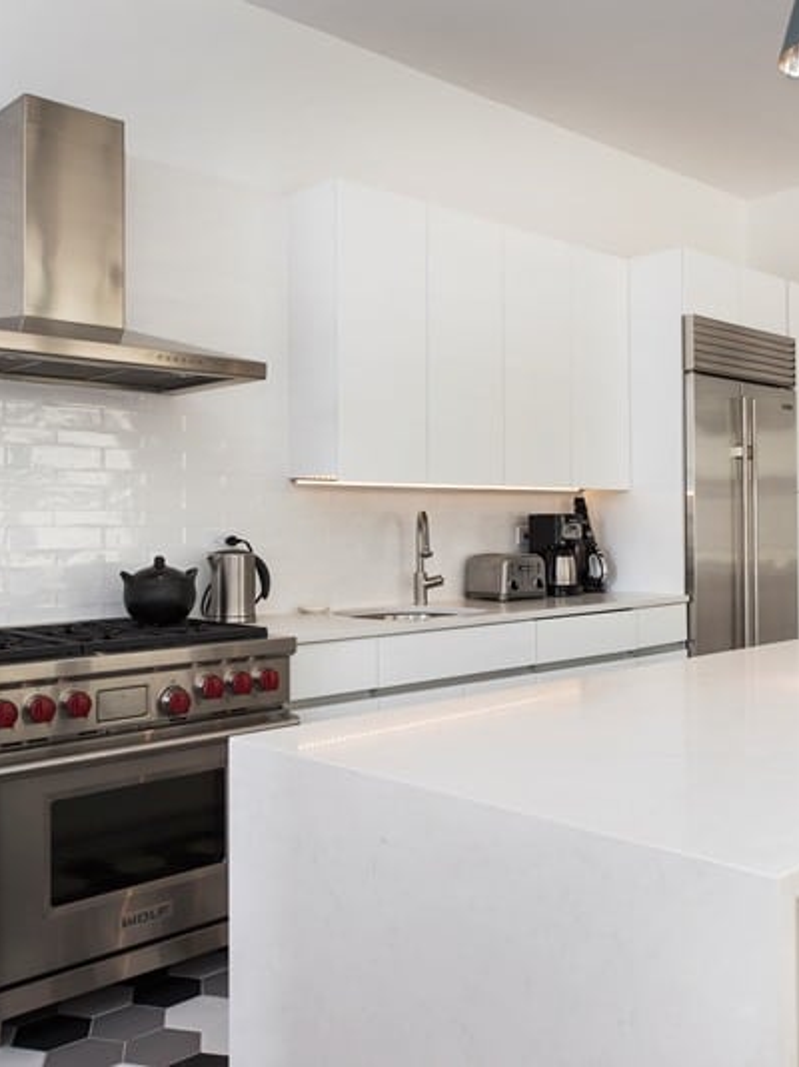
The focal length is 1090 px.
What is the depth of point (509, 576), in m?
4.383
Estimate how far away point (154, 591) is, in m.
3.182
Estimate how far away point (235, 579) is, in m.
3.494
